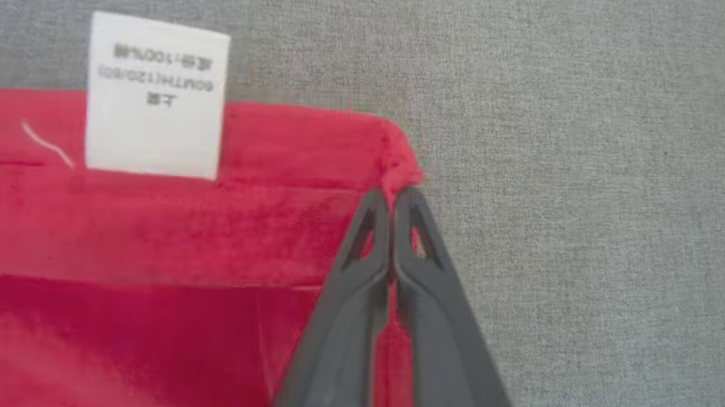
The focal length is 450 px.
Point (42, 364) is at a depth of 14.2cm.
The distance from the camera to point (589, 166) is 16.8cm.
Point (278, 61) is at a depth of 16.4cm.
